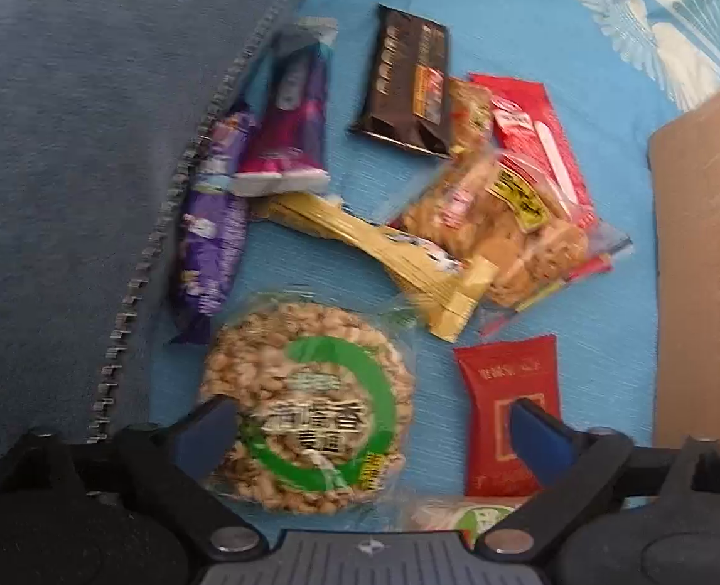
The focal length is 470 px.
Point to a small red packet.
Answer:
(509, 410)

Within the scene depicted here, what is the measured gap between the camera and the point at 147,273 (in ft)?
0.50

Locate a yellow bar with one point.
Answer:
(375,255)

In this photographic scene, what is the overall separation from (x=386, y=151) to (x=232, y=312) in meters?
0.12

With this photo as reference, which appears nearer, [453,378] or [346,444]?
[346,444]

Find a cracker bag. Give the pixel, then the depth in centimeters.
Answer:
[489, 221], 20.8 centimeters

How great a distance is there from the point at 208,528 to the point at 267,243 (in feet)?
0.53

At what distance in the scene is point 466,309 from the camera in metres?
0.20

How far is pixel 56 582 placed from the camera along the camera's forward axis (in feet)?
0.14

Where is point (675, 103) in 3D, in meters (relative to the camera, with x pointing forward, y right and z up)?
(0.357, 0.311, 0.188)

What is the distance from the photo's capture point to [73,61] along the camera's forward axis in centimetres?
7.6

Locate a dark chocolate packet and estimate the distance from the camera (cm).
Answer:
(405,80), 24.1 cm

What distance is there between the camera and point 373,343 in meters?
0.18

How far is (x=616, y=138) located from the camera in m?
0.31

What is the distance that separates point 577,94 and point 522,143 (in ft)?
0.34

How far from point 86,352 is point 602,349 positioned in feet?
0.84

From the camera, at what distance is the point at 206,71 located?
14.7cm

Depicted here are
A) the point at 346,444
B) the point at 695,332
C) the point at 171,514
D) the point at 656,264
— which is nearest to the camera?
the point at 171,514

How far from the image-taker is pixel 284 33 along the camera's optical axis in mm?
256

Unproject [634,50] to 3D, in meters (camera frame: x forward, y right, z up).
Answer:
(0.363, 0.273, 0.244)

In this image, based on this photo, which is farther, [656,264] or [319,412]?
[656,264]

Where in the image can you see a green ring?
(307,406)
